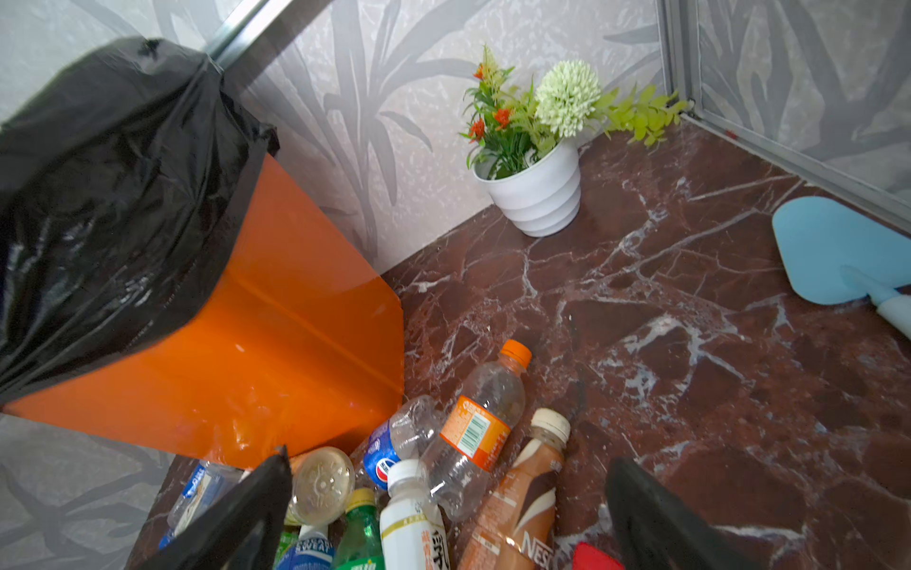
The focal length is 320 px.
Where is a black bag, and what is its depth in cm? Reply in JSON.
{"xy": [134, 153], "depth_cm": 22.9}
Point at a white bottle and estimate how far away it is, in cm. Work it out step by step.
Position in the image: (413, 531)
Endpoints: (379, 521), (441, 512)
Apparent size = sqrt((441 - 379)**2 + (521 - 512)**2) = 63 px
Real size ~ 5.4 cm
Depth = focal length * real size / apparent size = 320 * 5.4 / 63 = 27.4 cm
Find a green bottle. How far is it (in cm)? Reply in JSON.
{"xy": [358, 553], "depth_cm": 28.6}
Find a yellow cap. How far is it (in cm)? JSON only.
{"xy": [362, 497], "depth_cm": 33.1}
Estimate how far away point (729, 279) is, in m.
0.294
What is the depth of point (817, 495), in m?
0.199
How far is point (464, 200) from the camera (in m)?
0.591
